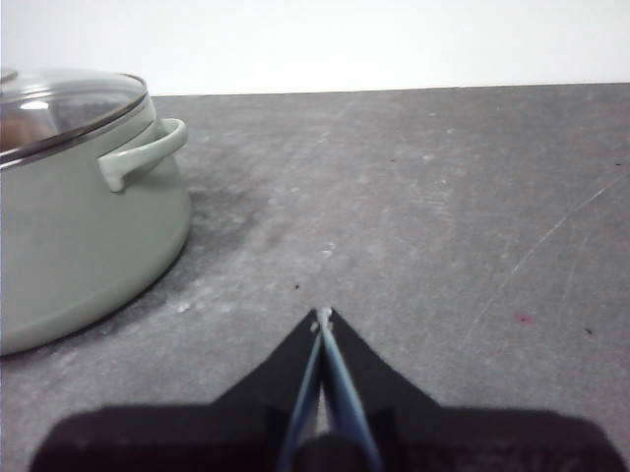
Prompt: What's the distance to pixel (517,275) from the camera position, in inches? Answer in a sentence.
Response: From the lens, pixel (517,275) is about 12.7 in away.

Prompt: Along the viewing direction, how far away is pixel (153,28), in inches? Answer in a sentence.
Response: Pixel (153,28) has a depth from the camera of 33.0 in.

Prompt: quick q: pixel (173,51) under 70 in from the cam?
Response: Yes

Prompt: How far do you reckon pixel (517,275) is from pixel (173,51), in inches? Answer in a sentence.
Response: Pixel (173,51) lies at a distance from pixel (517,275) of about 30.7 in.

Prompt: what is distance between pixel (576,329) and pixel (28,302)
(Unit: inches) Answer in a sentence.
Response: Pixel (576,329) and pixel (28,302) sit about 13.4 in from each other.

